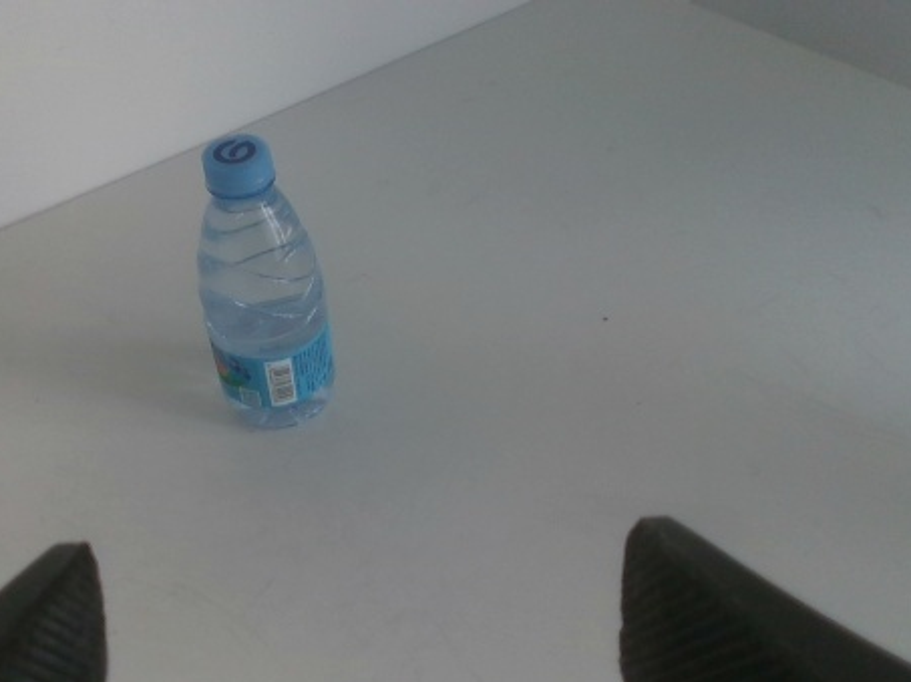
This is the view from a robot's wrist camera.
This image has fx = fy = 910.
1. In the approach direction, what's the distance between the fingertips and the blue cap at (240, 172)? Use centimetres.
Roughly 31 cm.
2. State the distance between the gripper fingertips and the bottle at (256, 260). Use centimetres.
About 33 cm from the bottle at (256, 260).
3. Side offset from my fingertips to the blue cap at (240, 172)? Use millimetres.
That's 48 mm left.
